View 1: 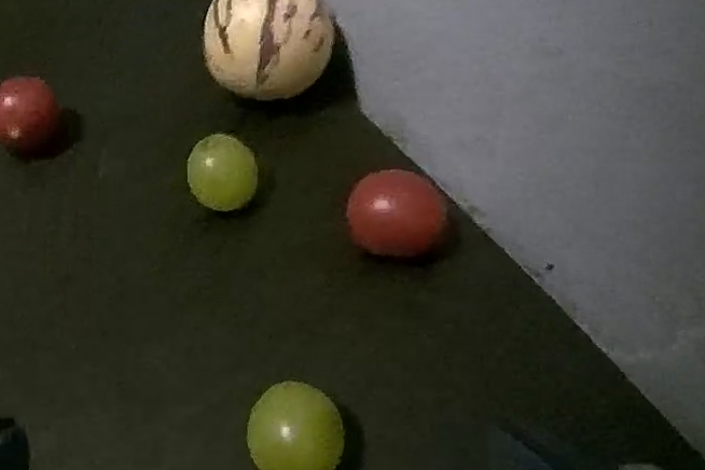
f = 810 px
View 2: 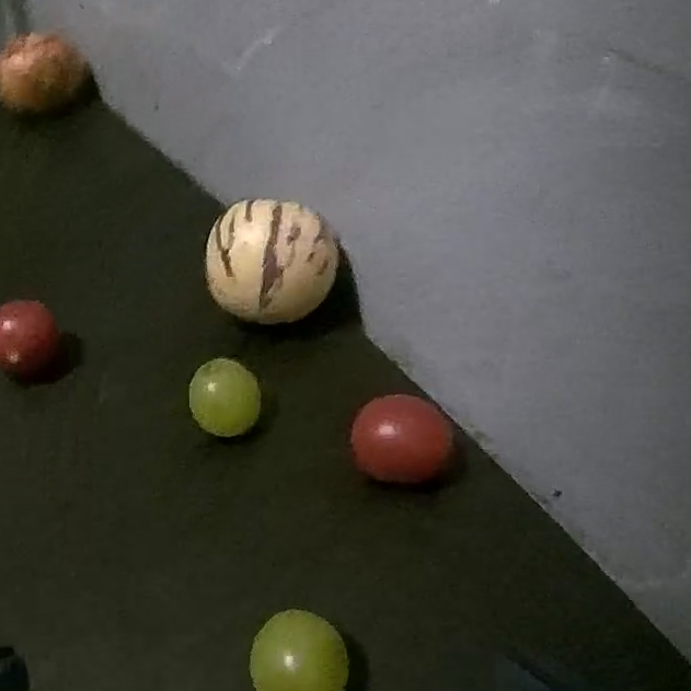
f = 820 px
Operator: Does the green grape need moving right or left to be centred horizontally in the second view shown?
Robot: right
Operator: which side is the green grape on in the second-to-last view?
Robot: left
